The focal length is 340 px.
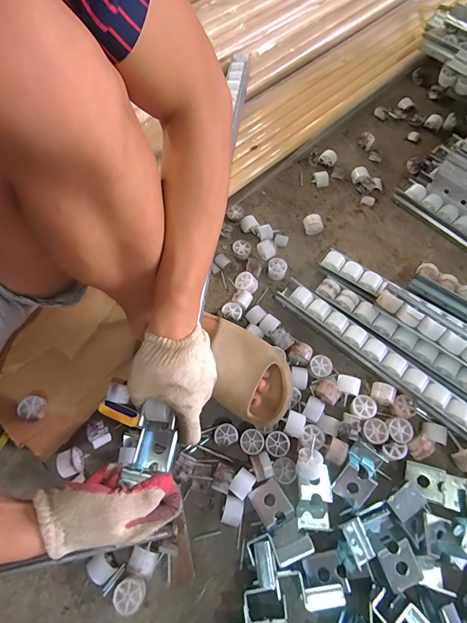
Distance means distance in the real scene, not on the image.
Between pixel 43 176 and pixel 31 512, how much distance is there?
0.294 meters

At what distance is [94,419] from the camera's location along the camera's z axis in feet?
1.730

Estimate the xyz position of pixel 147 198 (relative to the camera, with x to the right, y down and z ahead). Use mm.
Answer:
(-70, -93, 272)

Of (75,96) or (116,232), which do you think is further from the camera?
(116,232)

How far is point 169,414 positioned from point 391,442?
1.099ft

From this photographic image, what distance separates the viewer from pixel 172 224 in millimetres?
319

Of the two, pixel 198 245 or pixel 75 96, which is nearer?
pixel 75 96

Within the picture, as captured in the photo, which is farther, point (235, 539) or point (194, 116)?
point (235, 539)

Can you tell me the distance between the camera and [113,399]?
516mm

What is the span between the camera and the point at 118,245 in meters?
0.289

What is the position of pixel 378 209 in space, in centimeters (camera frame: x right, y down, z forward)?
(30.3, -21.5, 69.8)

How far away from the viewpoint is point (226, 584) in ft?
1.475

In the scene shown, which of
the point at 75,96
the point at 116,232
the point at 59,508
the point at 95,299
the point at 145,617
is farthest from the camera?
the point at 95,299

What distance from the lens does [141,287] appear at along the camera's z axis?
0.361 m

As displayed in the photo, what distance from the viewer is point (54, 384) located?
0.538 m

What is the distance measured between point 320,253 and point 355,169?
223 millimetres

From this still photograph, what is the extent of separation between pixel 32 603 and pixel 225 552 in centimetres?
25.7

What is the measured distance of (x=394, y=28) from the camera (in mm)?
902

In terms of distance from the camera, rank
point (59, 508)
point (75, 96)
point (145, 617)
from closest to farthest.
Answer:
point (75, 96) → point (59, 508) → point (145, 617)

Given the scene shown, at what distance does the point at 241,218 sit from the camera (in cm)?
66.6

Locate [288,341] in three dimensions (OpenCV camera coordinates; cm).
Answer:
(9.1, 4.9, 56.4)

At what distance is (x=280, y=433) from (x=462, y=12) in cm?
96.5

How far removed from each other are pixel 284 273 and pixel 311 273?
5.5 centimetres
